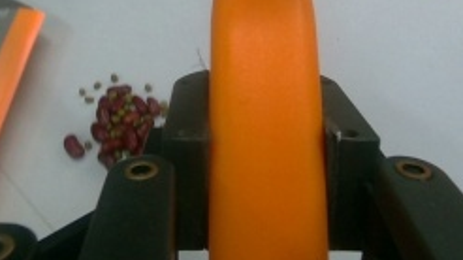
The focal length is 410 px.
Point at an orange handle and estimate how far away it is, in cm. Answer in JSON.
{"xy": [268, 217], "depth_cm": 7.4}
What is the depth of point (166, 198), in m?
0.064
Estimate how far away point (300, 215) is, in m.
0.075
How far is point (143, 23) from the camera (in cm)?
29.4
